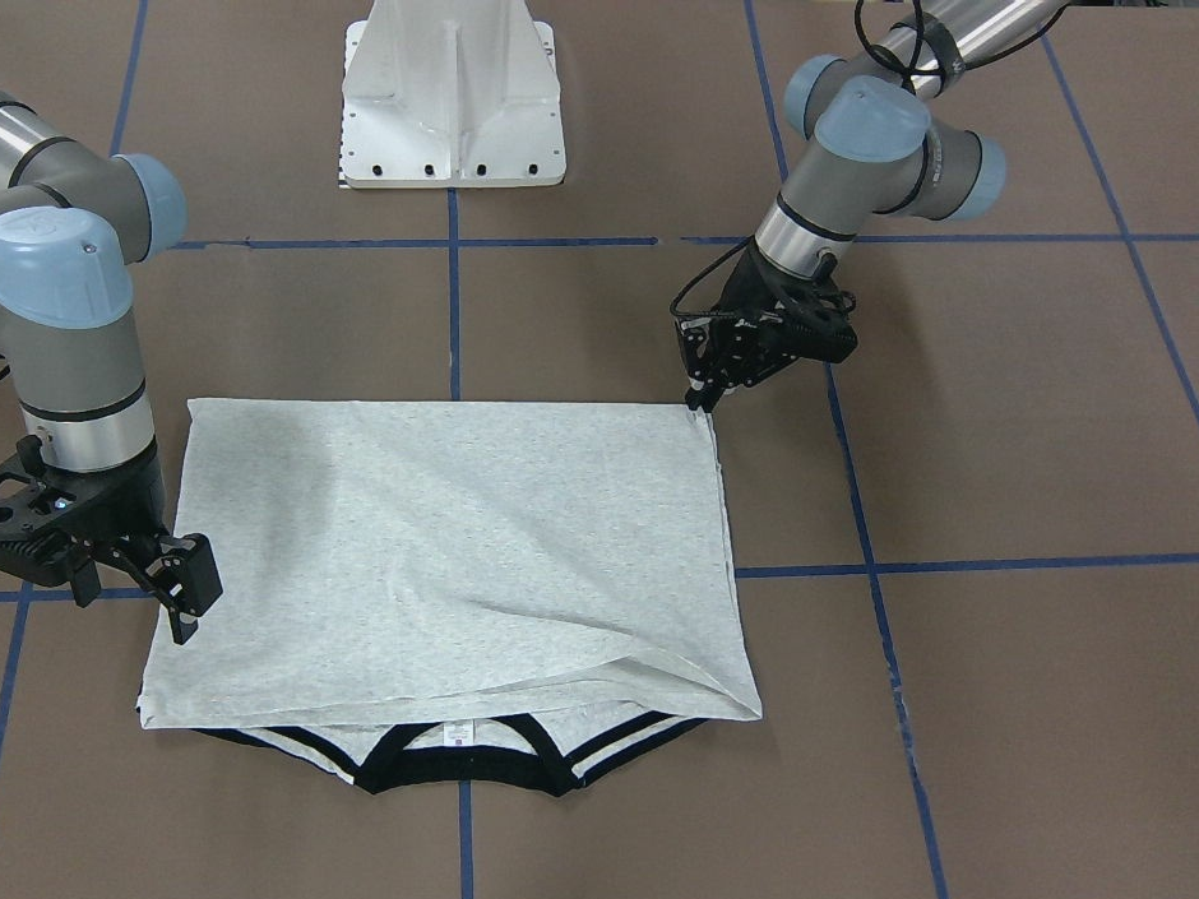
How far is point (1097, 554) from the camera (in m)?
0.88
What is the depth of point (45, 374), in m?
0.52
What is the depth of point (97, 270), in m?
0.50
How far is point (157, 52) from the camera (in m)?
1.10
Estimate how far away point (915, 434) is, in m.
0.92
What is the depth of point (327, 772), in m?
0.76
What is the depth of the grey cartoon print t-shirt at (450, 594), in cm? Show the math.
Edges: (450, 399), (450, 789)
True size ≈ 37.0 cm
Apparent size = 789 - 399 = 390 px
Focal length ≈ 880 px
Depth = focal length · true size / apparent size = 880 · 37.0 / 390 = 83.5 cm
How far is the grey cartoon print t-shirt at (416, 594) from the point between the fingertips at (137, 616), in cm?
23.6
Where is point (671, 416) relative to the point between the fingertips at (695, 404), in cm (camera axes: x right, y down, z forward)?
-2.6, 1.2, -0.6
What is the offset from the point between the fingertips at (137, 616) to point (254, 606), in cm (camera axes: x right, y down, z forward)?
6.1, 0.9, 10.8
